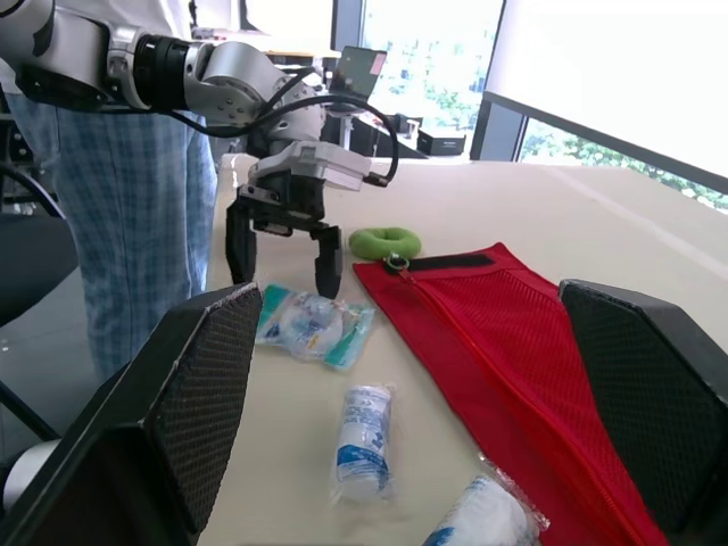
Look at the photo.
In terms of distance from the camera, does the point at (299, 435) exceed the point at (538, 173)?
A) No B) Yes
A

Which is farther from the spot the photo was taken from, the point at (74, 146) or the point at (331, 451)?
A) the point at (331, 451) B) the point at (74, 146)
B

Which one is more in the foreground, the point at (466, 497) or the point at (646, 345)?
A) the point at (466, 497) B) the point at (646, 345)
B

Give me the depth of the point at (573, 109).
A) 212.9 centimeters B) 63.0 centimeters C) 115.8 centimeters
C

